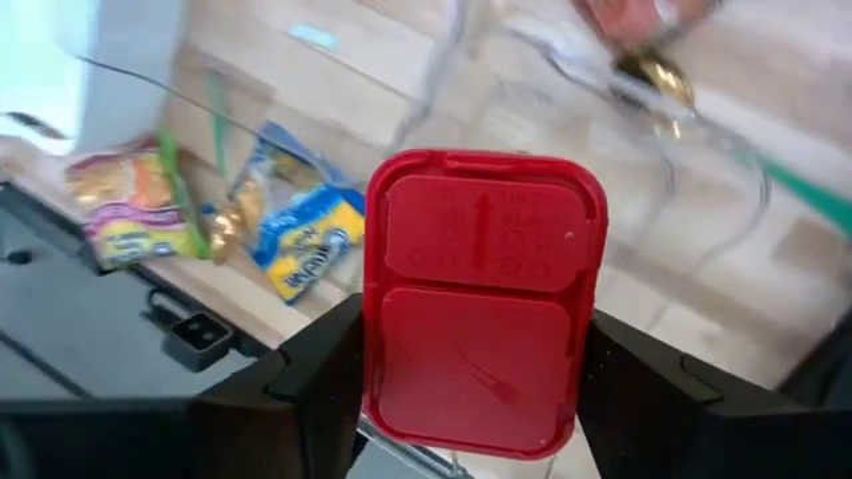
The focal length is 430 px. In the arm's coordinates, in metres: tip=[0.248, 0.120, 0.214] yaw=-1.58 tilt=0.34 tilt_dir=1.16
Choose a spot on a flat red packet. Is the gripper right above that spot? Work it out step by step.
Flat red packet: at (481, 300)
Going straight down, the gripper lands at: (467, 314)
Offset right in the image ~ 0.007 m
Offset up in the image ~ 0.011 m
Image right, in the arm's axes = (cos(yaw), sin(yaw)) = (cos(-1.58), sin(-1.58)) = (-0.009, -1.000)
Image up, in the arm's axes = (-sin(yaw), cos(yaw)) = (1.000, -0.009)
Move = offset right * image right + offset up * image up = 0.007 * (-0.009, -1.000) + 0.011 * (1.000, -0.009) = (0.011, -0.007) m
New position = tip + move = (0.248, 0.120) + (0.011, -0.007) = (0.259, 0.113) m
Distance to move = sqrt(0.011**2 + (-0.007)**2) = 0.013 m
Lined up (within 0.02 m)? 0.013 < 0.02, so yes
